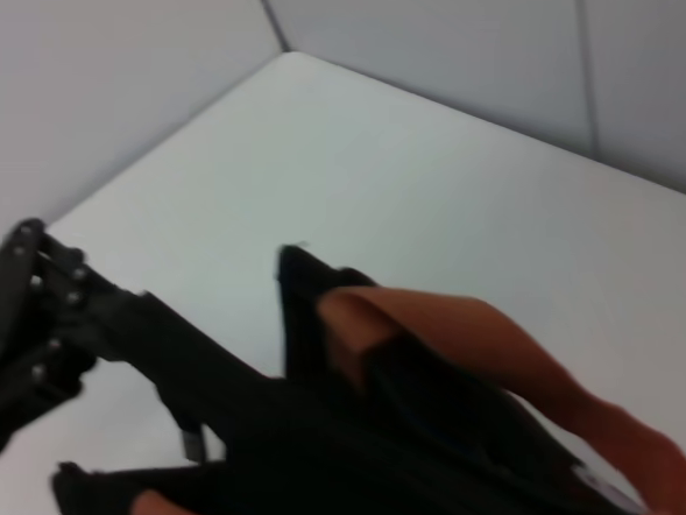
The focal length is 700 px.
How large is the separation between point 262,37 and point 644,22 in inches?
18.20

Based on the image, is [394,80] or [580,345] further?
[394,80]

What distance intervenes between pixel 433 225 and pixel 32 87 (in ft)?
1.325

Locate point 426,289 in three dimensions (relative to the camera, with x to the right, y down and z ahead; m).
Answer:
(0.058, 0.022, 0.488)

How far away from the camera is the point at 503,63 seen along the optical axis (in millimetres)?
537

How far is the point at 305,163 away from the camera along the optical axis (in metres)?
0.633

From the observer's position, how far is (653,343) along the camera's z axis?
40.3 centimetres

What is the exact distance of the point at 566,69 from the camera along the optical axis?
0.492m

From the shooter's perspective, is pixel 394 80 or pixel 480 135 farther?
pixel 394 80

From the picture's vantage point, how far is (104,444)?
0.500 metres

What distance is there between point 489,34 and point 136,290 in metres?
0.349

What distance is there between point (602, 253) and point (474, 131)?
0.567 feet

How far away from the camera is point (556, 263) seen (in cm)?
46.4

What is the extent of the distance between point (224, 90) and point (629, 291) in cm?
50.5

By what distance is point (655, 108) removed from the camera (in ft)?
1.501

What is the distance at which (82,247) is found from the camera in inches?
26.16

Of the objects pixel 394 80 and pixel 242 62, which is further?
pixel 242 62

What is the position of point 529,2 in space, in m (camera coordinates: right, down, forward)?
(0.124, -0.170, 0.472)

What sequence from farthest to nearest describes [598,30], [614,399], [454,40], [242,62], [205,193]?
[242,62] → [205,193] → [454,40] → [598,30] → [614,399]

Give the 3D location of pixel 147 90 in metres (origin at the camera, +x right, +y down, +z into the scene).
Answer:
(-0.200, -0.171, 0.727)

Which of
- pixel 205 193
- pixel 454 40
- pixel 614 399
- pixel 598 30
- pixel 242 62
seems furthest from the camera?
pixel 242 62

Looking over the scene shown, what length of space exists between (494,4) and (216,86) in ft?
1.200

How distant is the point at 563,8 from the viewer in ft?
1.489
